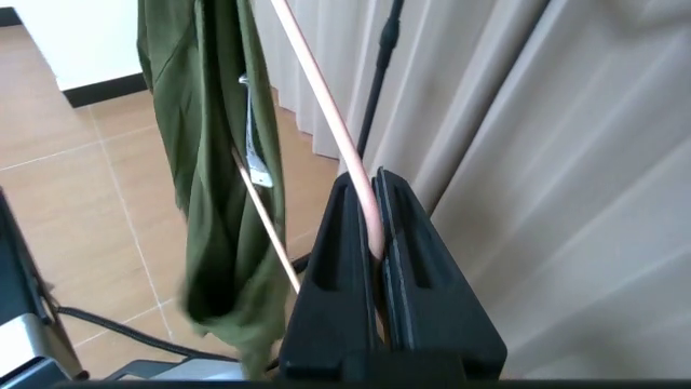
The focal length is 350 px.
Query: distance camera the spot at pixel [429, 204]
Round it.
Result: 42 in
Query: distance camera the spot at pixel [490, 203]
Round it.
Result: 34 in
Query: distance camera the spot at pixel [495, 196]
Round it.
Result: 33 in
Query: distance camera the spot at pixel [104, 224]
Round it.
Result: 49 in
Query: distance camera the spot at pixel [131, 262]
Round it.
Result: 46 in
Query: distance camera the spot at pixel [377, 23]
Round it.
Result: 32 in
